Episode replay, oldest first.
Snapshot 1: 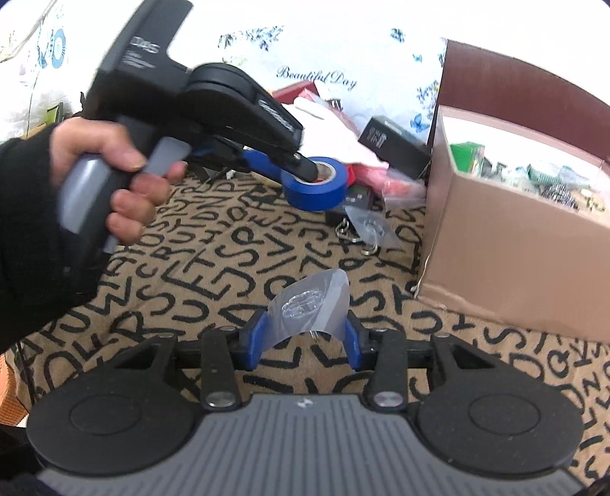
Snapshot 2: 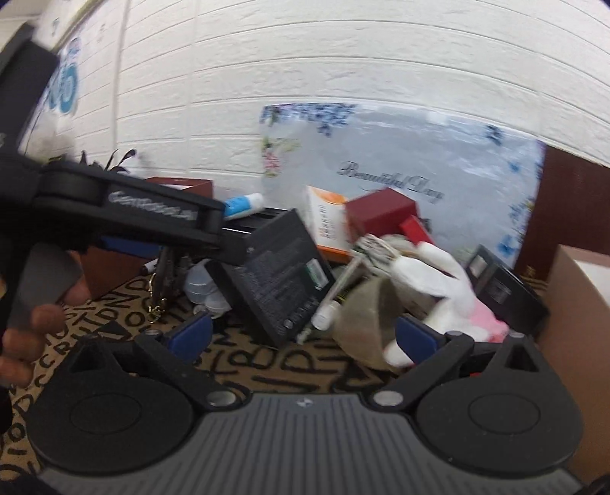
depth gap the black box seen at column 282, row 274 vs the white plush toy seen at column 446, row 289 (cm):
4
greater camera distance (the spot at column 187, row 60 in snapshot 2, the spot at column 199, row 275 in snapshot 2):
spot at column 187, row 60 in snapshot 2
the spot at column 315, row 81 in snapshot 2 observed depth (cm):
43
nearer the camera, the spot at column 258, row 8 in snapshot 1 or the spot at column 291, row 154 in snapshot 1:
spot at column 291, row 154 in snapshot 1
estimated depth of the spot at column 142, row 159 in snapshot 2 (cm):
64
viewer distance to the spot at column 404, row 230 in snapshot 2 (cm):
28
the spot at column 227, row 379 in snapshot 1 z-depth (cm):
6
